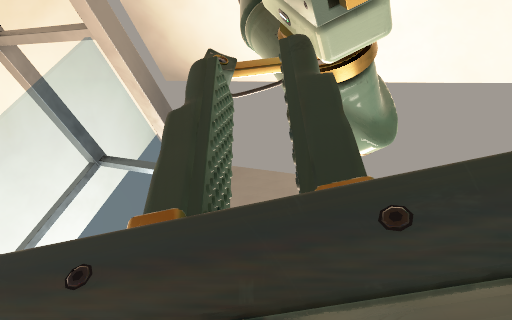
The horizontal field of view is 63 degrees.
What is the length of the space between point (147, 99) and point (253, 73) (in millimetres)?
790

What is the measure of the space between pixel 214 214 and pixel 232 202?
10.115 ft

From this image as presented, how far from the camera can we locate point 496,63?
1.671m

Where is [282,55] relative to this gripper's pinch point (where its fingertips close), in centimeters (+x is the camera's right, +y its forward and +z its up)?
(0.9, -1.8, 0.1)

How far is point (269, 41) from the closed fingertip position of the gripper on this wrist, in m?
0.290

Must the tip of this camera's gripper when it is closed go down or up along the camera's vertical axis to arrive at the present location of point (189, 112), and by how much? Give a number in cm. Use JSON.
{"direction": "down", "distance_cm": 1.8}

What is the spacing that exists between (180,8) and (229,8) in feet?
0.968

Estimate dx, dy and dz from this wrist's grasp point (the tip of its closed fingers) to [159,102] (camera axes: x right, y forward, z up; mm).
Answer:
(-249, 926, 117)

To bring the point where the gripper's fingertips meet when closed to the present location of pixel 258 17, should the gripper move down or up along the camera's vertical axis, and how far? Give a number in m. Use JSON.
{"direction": "up", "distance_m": 0.124}

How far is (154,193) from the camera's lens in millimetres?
97

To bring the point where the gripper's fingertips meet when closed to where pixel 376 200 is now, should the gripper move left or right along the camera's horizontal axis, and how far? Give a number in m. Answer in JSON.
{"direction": "right", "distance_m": 0.019}

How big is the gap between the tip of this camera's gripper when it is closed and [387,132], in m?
0.208

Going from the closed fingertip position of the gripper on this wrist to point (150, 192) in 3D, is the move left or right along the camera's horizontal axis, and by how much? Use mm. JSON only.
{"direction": "left", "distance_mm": 25}

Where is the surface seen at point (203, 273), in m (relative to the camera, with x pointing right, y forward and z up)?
(-0.008, 0.061, -0.017)

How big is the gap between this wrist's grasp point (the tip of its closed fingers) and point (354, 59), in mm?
150

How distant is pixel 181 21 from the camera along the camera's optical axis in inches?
86.99

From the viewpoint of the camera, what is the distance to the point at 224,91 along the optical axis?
0.459ft

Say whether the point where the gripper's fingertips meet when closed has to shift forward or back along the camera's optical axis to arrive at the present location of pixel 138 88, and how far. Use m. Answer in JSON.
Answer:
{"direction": "forward", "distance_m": 0.873}

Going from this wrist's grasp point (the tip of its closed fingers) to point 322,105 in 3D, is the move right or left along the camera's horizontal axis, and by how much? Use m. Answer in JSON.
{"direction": "right", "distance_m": 0.017}

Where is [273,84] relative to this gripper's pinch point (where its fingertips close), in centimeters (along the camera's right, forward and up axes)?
(1.4, 17.0, 2.6)
